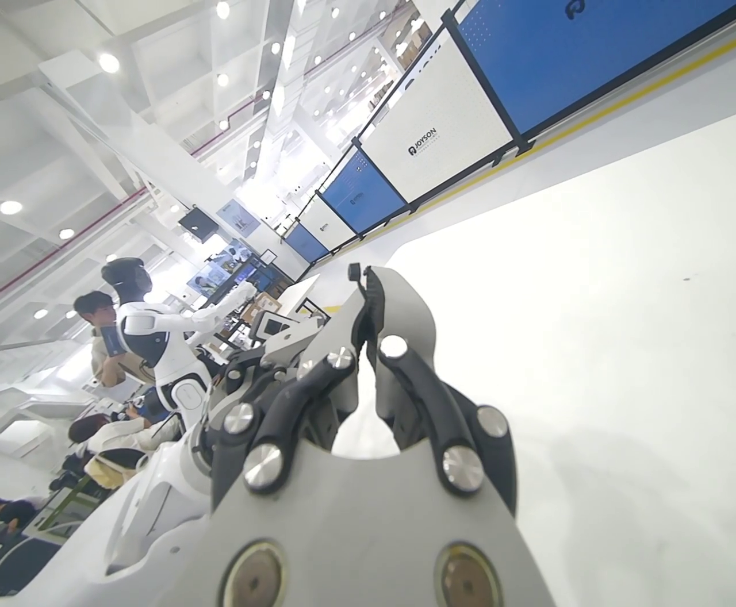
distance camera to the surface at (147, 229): 3.91 meters
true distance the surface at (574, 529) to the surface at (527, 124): 2.62 meters
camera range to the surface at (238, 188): 4.89 meters
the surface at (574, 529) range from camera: 0.16 meters
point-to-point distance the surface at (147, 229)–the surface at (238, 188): 1.62 meters
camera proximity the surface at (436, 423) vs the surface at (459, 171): the surface at (436, 423)
